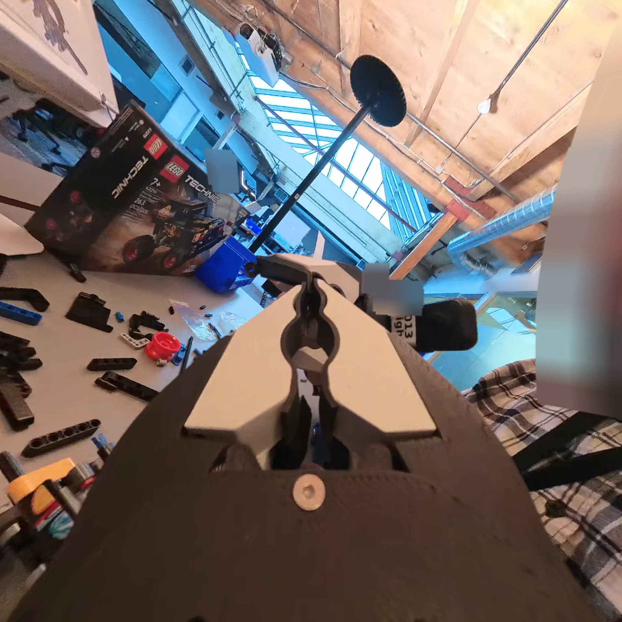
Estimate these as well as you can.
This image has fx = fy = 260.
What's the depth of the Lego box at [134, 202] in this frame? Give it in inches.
11.9 in
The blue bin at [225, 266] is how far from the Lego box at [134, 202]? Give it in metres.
0.273 m
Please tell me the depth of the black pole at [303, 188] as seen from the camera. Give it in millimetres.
1609 mm
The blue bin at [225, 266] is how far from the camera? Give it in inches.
22.6 in
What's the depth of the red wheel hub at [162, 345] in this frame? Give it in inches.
11.7 in
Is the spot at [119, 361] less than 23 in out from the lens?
yes
